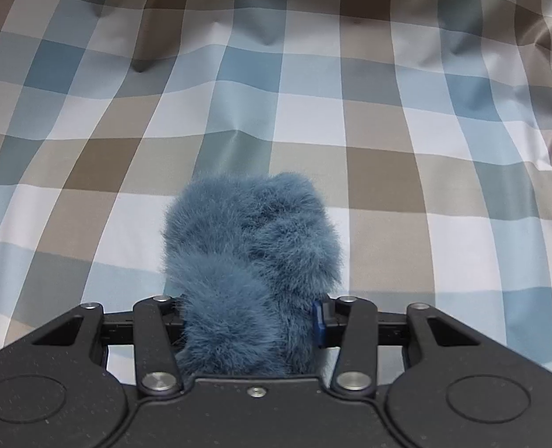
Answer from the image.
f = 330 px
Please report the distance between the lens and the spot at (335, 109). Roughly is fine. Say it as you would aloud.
Two hundred ninety-five millimetres
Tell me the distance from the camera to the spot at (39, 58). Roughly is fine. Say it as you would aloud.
Two hundred eighty-one millimetres
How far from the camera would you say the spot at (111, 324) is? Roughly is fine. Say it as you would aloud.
Eighty-nine millimetres
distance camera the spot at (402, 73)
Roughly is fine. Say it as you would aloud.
Three hundred sixteen millimetres
